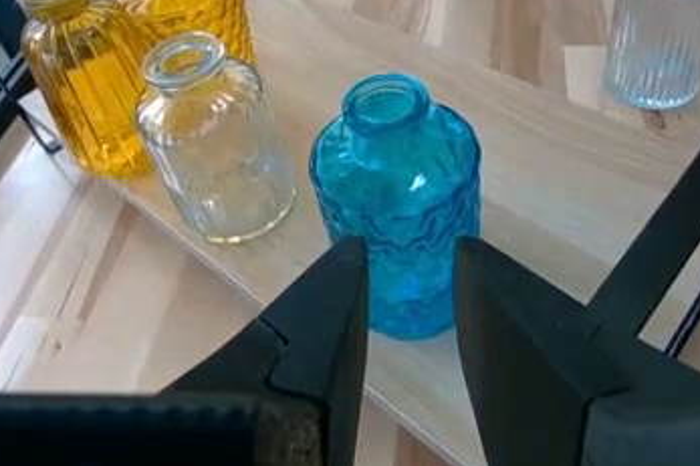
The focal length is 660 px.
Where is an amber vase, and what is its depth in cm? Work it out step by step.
Location: (83, 45)
Opposite edges: (43, 94), (153, 43)
Span in the image = √((153 - 43)² + (94 - 43)²) = 121 px
True span ≈ 6.2 cm
Depth = focal length · true span / span in the image = 660 · 6.2 / 121 = 33.8 cm
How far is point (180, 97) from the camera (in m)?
0.28
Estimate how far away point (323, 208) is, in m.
0.25
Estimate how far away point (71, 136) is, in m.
0.36
